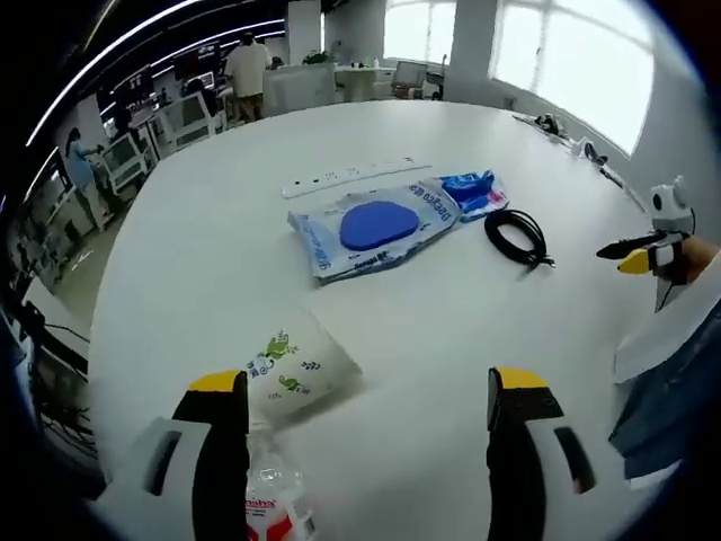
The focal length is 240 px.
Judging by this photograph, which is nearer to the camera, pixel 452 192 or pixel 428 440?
pixel 428 440

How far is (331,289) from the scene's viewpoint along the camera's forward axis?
0.26 m

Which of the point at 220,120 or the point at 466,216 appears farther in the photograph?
the point at 220,120

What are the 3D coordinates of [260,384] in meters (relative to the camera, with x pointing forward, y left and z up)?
(0.142, 0.077, -0.083)

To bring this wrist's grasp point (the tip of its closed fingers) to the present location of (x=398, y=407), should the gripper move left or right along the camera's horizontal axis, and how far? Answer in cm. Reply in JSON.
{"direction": "right", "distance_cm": 2.8}

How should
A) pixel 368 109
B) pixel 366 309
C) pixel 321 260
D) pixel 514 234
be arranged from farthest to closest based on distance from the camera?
pixel 368 109, pixel 514 234, pixel 321 260, pixel 366 309

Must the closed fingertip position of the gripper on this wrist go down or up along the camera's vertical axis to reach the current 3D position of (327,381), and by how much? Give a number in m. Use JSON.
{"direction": "down", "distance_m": 0.031}

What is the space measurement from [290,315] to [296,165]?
0.33m

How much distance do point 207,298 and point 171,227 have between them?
0.725ft

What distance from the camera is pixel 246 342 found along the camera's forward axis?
0.21 metres

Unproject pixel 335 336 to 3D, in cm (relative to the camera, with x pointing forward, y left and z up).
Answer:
(22.4, 3.3, -6.7)

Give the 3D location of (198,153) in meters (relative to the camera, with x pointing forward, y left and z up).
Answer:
(0.543, 0.535, 0.359)

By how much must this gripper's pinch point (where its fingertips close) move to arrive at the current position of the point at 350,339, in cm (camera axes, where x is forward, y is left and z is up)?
(9.7, 1.5, -1.9)

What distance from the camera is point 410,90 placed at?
6.709ft

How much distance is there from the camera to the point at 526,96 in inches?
58.51

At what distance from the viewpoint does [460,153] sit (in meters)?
0.49

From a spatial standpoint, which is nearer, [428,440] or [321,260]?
[428,440]

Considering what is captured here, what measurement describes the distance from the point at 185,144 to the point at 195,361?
240.8 centimetres

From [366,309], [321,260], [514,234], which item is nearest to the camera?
[366,309]

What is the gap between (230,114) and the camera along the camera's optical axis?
188.3 cm

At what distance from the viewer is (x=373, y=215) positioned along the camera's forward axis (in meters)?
0.31

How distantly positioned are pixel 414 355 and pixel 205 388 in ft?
0.59

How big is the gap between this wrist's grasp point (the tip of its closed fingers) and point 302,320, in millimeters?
63

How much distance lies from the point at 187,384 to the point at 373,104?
99.7 centimetres

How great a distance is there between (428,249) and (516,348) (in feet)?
0.53

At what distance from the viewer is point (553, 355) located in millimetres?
200

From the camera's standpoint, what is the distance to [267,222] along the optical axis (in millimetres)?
325
